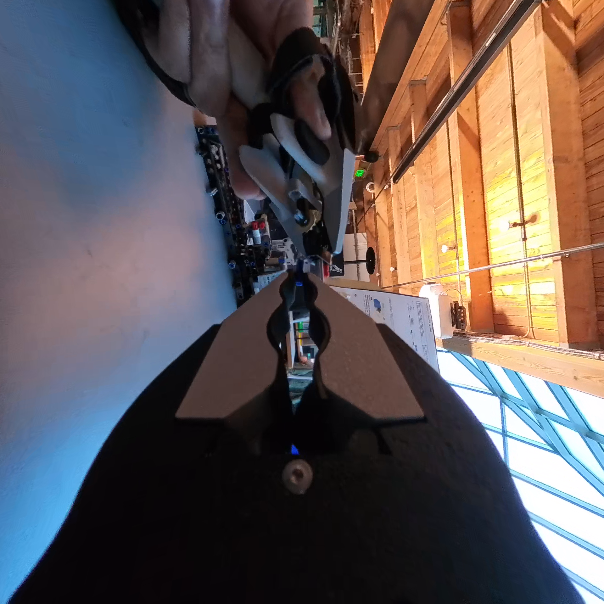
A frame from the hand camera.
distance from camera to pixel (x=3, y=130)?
Maybe 2.9 in.
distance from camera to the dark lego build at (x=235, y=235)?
Maybe 11.4 in.
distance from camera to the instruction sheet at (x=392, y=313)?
Maybe 28.3 in.
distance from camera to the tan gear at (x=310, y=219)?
Maybe 5.8 in.
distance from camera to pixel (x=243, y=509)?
Maybe 1.8 in.
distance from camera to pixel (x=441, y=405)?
Maybe 2.6 in.
